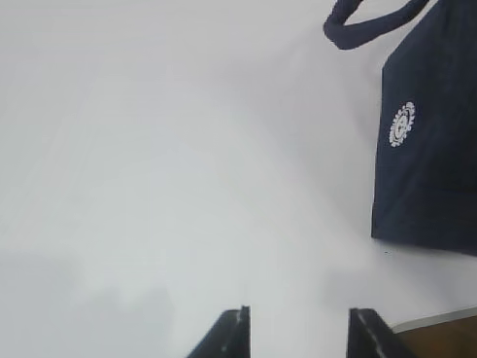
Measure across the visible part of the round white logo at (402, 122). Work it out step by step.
True size: about 3.5 cm
Edge pixels: (394, 146), (410, 102)
Size in the image = sqrt((410 - 394)^2 + (146 - 102)^2) = 47 px
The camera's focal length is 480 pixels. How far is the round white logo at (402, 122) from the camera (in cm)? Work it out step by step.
Distance = focal length * true size / size in the image = 480 * 3.5 / 47 = 35.7 cm
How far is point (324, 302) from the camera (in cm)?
36.5
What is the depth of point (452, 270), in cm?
37.8
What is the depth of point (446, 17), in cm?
25.4
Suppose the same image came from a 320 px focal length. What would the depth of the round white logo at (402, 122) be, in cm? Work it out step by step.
Distance = focal length * true size / size in the image = 320 * 3.5 / 47 = 23.8 cm
